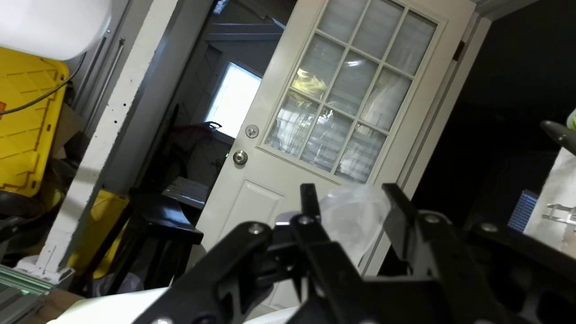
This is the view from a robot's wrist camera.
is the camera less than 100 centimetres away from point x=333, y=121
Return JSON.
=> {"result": false}
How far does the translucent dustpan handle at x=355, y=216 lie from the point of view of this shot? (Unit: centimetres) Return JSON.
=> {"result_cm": 18.2}
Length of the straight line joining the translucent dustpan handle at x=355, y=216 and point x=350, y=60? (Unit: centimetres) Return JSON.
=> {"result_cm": 153.9}
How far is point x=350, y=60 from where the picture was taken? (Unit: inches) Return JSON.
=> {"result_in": 63.2}
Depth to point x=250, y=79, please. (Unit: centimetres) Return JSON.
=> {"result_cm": 325.4}
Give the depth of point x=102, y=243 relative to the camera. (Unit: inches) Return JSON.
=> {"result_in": 66.2}
